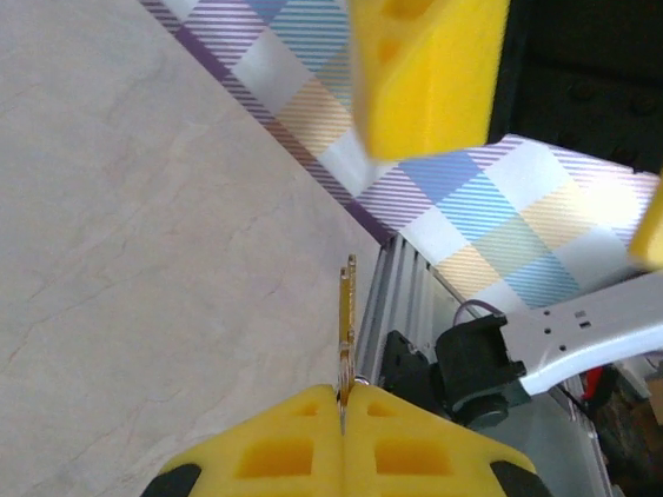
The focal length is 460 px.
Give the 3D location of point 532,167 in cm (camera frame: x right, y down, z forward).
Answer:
(28.6, -11.5, 64.7)

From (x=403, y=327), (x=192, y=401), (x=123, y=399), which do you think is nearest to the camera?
(x=123, y=399)

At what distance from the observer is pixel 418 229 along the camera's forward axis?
0.74 metres

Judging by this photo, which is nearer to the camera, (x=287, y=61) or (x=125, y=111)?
(x=125, y=111)

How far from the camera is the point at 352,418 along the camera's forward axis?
77mm

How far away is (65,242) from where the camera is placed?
334mm

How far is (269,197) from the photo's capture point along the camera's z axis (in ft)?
1.78

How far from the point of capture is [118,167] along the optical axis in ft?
1.33

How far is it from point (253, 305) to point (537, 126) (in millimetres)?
337

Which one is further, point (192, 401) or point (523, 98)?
point (192, 401)

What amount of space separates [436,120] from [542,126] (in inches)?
2.25

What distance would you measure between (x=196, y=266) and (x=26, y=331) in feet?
0.48

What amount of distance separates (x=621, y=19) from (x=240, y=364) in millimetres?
348

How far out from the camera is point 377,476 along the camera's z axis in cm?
6.2

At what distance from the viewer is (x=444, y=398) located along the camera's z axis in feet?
1.41

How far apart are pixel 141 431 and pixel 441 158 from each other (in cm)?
52.7

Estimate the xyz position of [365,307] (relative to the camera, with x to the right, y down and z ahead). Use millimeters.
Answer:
(42, 72, 566)

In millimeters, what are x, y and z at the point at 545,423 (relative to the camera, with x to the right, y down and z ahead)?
(355, 289, 759)

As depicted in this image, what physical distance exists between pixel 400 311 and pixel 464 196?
0.685 ft

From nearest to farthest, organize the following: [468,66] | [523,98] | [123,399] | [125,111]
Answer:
[468,66] < [523,98] < [123,399] < [125,111]

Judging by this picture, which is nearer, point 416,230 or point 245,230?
point 245,230

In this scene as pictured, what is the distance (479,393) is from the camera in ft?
1.32

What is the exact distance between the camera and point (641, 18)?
111mm
